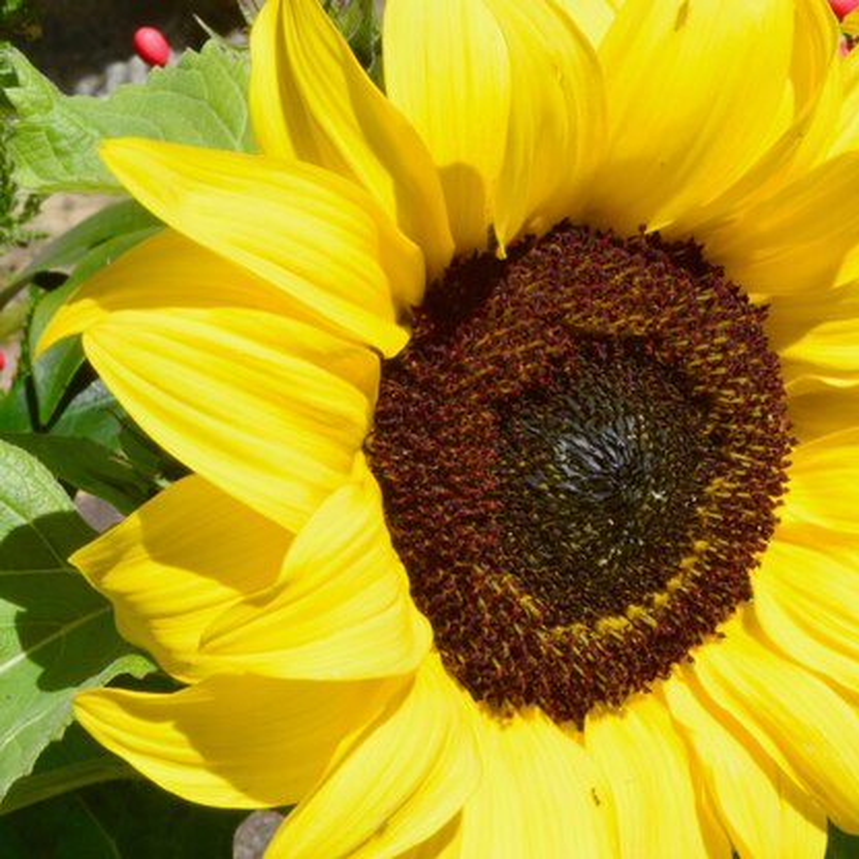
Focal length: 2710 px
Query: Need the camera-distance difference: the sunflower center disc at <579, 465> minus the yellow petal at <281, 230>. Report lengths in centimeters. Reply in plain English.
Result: The sunflower center disc at <579, 465> sits deeper in the scene than the yellow petal at <281, 230>, by 9.1 centimeters.
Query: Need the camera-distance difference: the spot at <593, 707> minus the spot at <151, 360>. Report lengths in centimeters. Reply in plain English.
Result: The spot at <593, 707> sits deeper in the scene than the spot at <151, 360>, by 11.3 centimeters.
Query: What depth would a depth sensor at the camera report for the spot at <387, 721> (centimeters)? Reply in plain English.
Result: The spot at <387, 721> is at a depth of 55.7 centimeters.
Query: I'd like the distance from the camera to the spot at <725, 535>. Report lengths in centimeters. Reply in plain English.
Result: The depth of the spot at <725, 535> is 64.2 centimeters.
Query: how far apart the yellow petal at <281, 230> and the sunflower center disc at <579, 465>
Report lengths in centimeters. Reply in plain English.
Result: A straight line from the yellow petal at <281, 230> to the sunflower center disc at <579, 465> would be 11.6 centimeters long.
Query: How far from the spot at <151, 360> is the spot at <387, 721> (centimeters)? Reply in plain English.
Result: The real-world distance between the spot at <387, 721> and the spot at <151, 360> is approximately 9.4 centimeters.
